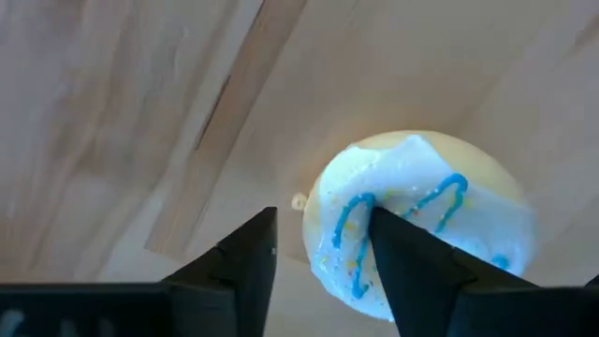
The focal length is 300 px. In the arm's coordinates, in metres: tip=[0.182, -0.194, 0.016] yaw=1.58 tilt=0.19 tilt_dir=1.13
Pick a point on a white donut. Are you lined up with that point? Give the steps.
White donut: pixel (351, 220)
Going straight down, the gripper lands at: (329, 224)
Gap right in the picture ≈ 0.005 m
Gap up in the picture ≈ 0.007 m
Picture right, in the arm's axes = (cos(yaw), sin(yaw)) = (cos(1.58), sin(1.58)) = (-0.009, 1.000)
Picture up, in the arm's axes = (-sin(yaw), cos(yaw)) = (-1.000, -0.009)
Move = gap right × picture right + gap up × picture up = 0.005 × (-0.009, 1.000) + 0.007 × (-1.000, -0.009) = (-0.007, 0.005) m
New position = tip + move = (0.182, -0.194) + (-0.007, 0.005) = (0.175, -0.189) m
Length of the move = √((-0.007)² + 0.005²) = 0.009 m
Lined up (within 0.02 m)? 0.009 < 0.02, so yes
